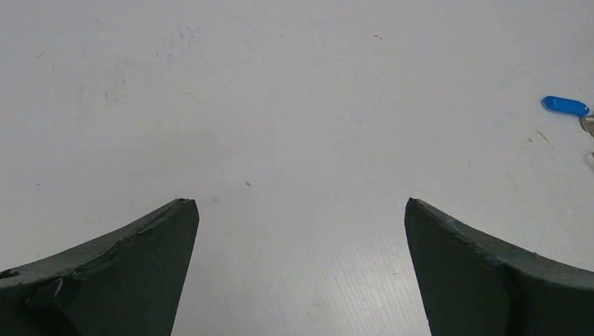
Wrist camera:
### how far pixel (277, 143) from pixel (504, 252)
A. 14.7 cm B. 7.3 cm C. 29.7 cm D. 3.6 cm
C

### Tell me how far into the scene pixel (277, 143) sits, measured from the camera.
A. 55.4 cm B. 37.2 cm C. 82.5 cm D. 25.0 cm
B

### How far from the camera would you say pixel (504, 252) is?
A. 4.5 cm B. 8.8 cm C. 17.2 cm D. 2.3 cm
B

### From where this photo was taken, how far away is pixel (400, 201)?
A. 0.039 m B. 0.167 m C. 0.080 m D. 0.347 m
D

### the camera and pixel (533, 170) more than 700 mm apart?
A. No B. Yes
A

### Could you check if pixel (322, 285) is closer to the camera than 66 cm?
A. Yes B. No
A

